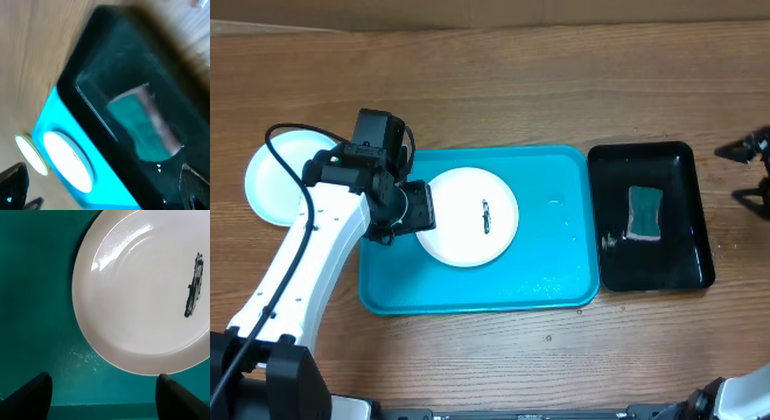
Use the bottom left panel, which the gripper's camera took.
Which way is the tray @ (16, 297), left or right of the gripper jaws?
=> Left
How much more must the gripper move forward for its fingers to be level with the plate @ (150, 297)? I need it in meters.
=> Roughly 0.111 meters
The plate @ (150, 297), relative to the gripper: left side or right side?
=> Right
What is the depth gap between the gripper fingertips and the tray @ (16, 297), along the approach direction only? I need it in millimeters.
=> Roughly 96 millimeters
